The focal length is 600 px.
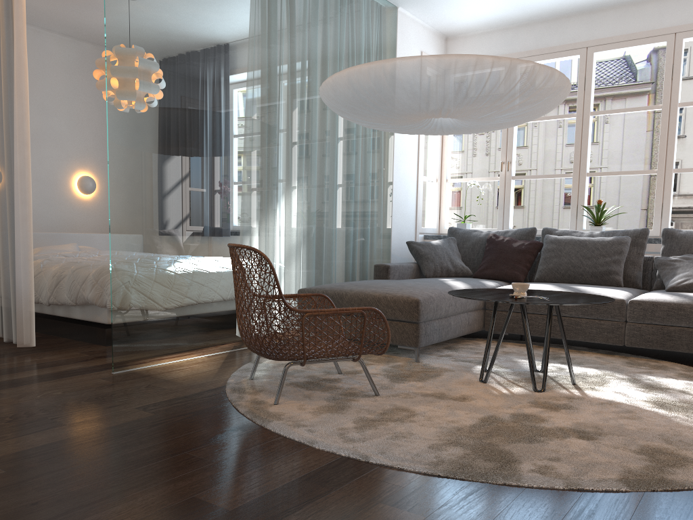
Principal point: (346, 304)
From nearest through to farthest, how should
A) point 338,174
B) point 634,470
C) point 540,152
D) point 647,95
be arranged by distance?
1. point 634,470
2. point 338,174
3. point 647,95
4. point 540,152

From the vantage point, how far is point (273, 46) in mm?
4041

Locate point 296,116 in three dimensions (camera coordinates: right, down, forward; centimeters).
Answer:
(-36, -135, 429)

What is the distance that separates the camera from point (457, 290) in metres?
3.38

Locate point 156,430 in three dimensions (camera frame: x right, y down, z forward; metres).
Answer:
(-0.73, 0.48, 2.31)

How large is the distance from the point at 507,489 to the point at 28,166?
10.8ft

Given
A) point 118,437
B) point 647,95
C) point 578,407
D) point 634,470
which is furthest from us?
point 647,95

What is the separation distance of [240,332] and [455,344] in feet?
6.46

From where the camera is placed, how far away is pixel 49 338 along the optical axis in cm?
428

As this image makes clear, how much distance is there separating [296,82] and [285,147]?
0.48 metres

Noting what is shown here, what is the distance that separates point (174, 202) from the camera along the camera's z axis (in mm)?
3485

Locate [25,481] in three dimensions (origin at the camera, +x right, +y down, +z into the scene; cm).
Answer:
(-97, 53, 181)

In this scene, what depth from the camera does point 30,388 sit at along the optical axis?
289 cm

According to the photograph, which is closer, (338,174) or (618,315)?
(618,315)

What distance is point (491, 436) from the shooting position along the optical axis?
231cm

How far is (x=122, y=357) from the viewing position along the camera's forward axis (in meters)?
3.28

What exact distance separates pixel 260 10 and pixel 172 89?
966 mm

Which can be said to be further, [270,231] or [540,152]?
[540,152]

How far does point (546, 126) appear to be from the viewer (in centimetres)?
5972

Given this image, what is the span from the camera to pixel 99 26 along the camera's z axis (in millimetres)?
5894

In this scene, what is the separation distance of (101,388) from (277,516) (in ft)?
5.46

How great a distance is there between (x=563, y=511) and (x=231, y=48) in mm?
3283

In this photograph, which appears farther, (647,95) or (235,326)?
(647,95)
